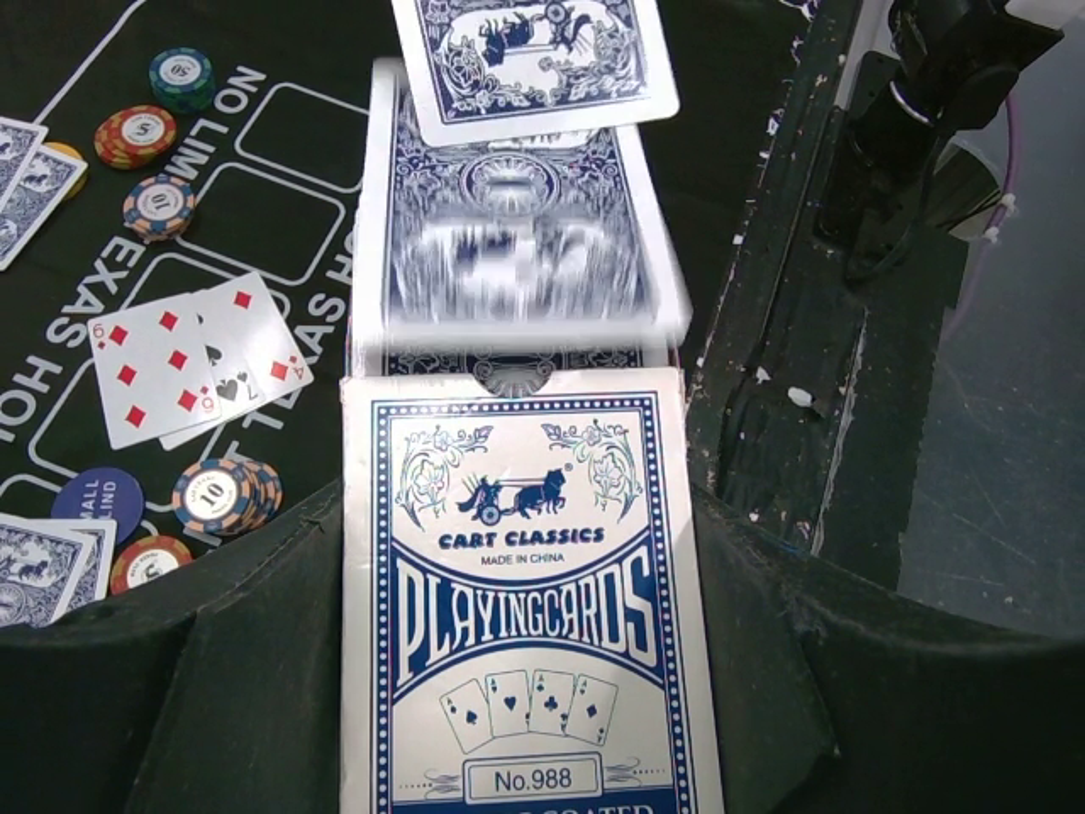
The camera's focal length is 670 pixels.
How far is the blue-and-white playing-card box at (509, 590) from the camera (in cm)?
11.7
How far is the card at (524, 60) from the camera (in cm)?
16.4
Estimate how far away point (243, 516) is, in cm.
35.4
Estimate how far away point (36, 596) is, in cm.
34.6
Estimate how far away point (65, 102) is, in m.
0.45
